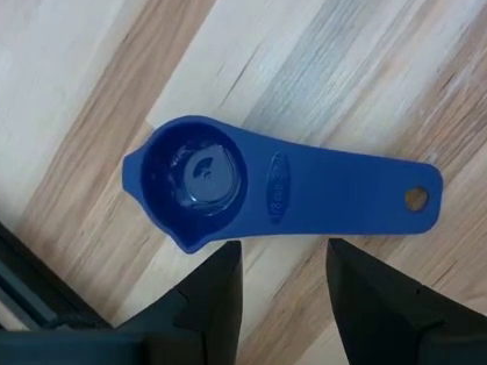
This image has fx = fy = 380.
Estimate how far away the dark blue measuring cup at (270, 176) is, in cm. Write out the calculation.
True span ≈ 12.9 cm
Edge pixels: (125, 190), (427, 163)
Apparent span = √((427 − 125)² + (190 − 163)²) = 303 px
Depth = focal length × true span ÷ apparent span = 380 × 12.9 ÷ 303 = 16.2 cm
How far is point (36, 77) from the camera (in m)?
0.206
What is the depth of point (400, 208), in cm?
15.0
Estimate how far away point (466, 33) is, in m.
0.147
